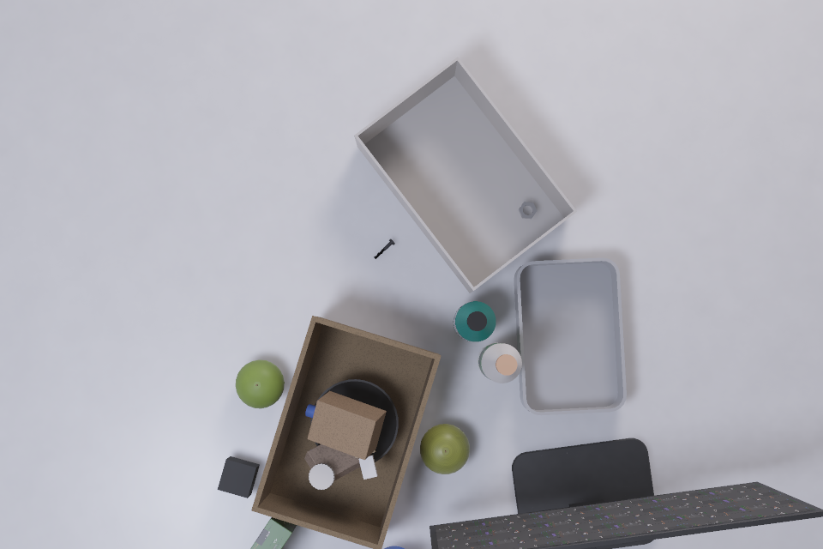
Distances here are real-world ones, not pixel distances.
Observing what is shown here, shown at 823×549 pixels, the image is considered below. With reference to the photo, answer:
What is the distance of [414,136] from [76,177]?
553 millimetres

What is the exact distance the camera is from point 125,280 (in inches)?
80.05

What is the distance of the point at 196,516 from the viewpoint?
2.016 meters

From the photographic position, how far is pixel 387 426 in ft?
6.564

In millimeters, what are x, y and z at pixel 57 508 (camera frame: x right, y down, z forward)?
(-567, 375, 2016)

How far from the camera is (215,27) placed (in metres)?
2.053

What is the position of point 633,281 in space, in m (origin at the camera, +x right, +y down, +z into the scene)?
(0.360, 0.012, 2.035)

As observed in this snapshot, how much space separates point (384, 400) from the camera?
1.992m

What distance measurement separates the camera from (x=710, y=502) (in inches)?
70.24

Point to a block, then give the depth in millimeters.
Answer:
(368, 467), 1921 millimeters

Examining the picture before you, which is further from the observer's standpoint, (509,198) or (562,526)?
(509,198)

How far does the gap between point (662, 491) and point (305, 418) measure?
0.585m

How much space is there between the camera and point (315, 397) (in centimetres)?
202.2

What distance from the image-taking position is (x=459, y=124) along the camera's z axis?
6.703ft

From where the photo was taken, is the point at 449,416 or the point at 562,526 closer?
the point at 562,526

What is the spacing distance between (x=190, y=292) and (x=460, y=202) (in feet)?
1.510

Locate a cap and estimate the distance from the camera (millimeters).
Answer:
(321, 476), 1899 millimeters

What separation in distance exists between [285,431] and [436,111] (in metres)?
0.569
